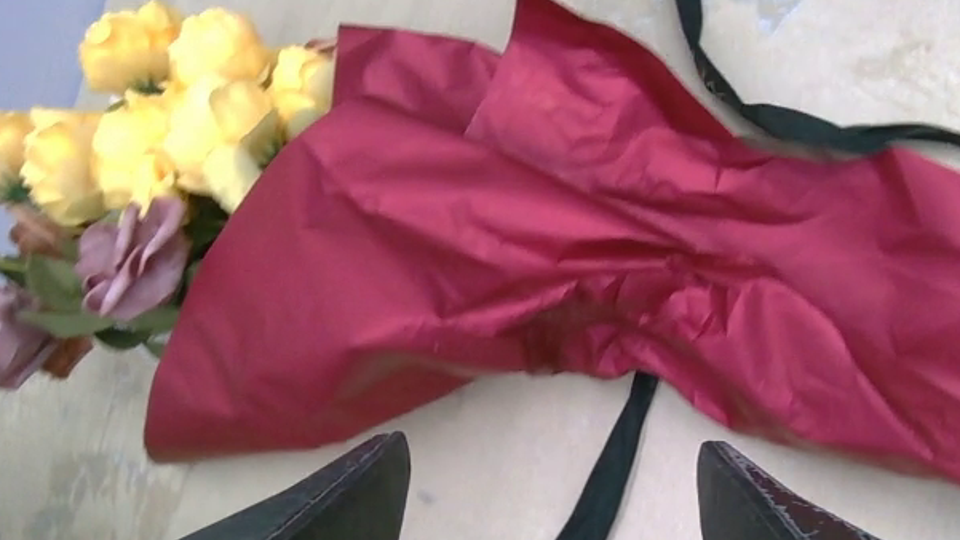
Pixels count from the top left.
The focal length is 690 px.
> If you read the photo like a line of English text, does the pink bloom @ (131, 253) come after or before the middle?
before
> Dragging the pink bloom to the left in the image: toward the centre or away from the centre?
away from the centre
